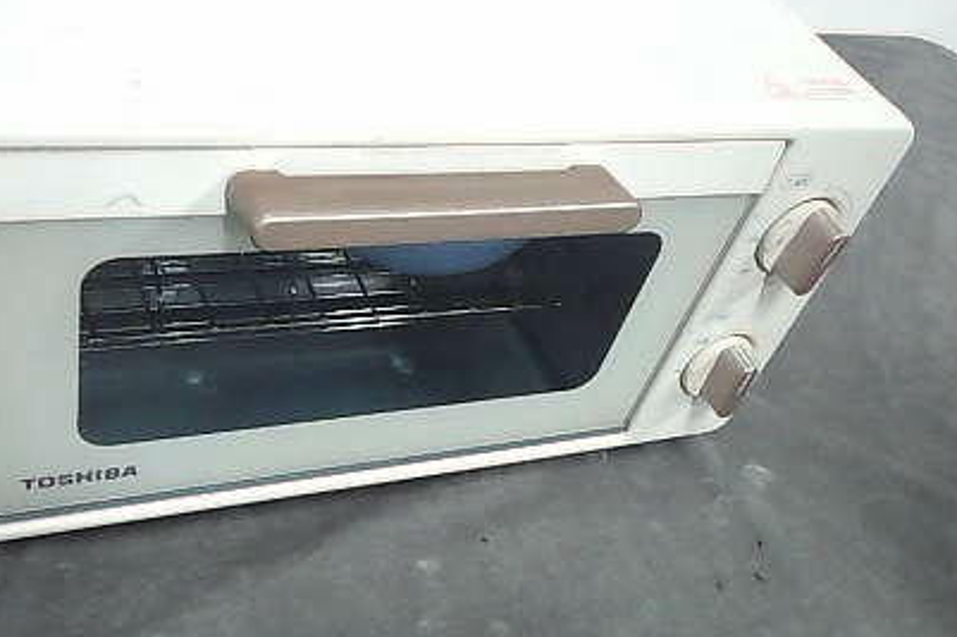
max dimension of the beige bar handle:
0.132 m
